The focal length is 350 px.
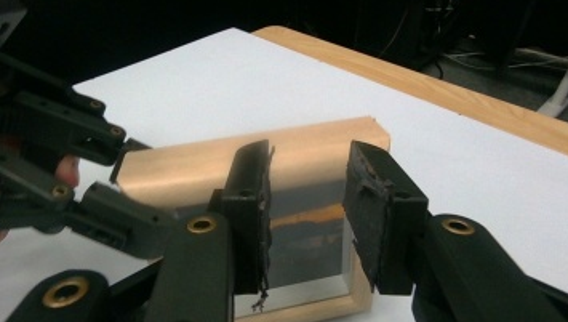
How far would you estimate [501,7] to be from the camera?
5.184ft

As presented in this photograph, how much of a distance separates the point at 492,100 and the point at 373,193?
1.429 ft

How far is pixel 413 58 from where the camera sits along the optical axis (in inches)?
63.51

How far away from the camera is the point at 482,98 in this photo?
1.446 feet

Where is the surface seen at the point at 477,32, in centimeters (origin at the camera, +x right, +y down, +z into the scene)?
(100.9, -66.9, 182.0)

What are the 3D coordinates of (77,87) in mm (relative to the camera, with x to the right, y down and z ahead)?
(-277, -99, 455)

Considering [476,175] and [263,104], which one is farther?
[263,104]

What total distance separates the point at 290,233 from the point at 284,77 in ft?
1.065

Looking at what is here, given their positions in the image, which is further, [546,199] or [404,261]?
[546,199]

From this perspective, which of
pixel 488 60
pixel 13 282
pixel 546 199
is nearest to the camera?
pixel 13 282

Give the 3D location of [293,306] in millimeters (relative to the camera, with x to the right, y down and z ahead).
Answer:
(5, 83, 199)

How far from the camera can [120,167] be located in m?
0.152

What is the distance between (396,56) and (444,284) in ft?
5.341

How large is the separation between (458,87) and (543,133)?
4.60 inches

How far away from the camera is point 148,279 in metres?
0.063

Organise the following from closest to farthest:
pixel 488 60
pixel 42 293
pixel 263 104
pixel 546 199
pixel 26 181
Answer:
pixel 42 293 < pixel 26 181 < pixel 546 199 < pixel 263 104 < pixel 488 60

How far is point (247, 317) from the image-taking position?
0.655 feet

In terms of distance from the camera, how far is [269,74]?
465mm

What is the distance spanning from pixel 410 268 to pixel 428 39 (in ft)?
6.206

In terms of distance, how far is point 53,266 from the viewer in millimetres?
250

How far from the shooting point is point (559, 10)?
1.611m

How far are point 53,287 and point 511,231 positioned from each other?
0.297 meters

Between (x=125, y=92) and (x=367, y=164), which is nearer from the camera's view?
(x=367, y=164)
